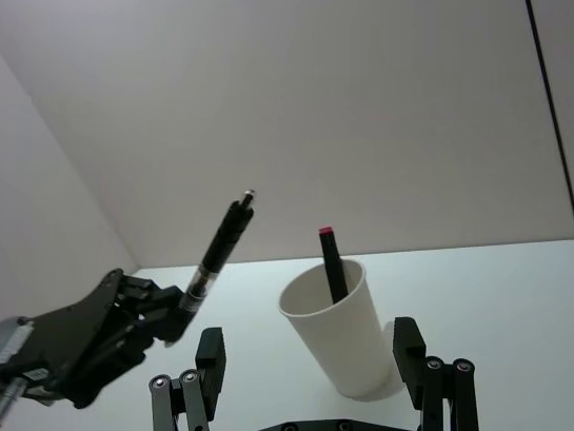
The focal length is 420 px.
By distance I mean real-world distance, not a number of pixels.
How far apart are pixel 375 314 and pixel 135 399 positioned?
1.283 feet

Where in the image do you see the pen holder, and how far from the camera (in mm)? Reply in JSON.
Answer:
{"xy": [338, 329], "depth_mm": 361}

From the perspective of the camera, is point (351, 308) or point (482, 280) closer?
point (351, 308)

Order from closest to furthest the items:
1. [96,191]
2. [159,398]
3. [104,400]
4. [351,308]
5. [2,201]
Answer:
[159,398] → [351,308] → [104,400] → [2,201] → [96,191]

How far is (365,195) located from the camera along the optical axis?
597mm

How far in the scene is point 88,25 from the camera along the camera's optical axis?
2.263ft

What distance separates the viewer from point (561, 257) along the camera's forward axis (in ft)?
1.482

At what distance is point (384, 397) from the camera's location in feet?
1.303

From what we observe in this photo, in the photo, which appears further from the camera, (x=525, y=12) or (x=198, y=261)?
(x=198, y=261)

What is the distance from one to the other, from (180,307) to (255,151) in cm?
44.3

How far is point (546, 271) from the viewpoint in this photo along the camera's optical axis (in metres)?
0.446

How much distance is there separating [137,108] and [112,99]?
0.207ft

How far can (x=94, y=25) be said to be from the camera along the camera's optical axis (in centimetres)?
68.4

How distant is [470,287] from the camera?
47.9 cm

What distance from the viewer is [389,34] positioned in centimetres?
46.1

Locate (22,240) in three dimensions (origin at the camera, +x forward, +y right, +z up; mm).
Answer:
(807, -509, -49)

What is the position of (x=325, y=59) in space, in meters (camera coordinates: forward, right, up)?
(0.518, 0.049, 0.196)

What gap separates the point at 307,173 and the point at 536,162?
0.307 m
